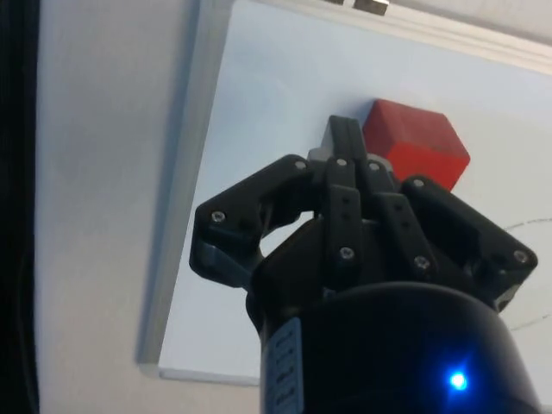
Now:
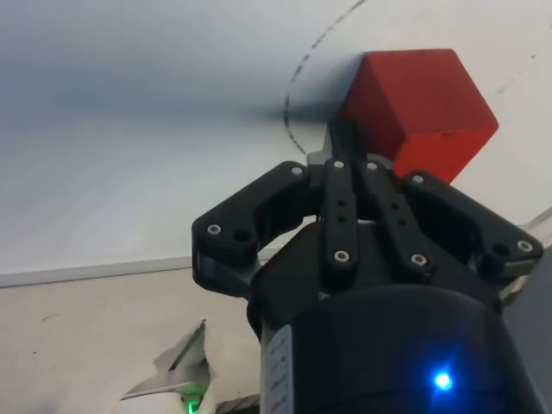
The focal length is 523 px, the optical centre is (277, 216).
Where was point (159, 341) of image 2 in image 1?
out of view
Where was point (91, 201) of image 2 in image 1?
hidden
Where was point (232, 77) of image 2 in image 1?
hidden
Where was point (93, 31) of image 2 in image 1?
hidden
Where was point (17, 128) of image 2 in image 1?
hidden
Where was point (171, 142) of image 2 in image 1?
hidden
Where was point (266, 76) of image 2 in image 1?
hidden
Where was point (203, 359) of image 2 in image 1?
out of view
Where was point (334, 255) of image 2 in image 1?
moved
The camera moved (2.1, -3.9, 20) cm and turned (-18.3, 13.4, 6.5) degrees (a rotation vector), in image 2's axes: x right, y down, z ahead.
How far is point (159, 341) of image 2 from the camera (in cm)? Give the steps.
In image 1: out of view, so can't triangulate
Depth: about 55.2 cm
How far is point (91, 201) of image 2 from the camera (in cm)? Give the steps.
In image 1: hidden, so can't triangulate
Depth: about 29.5 cm
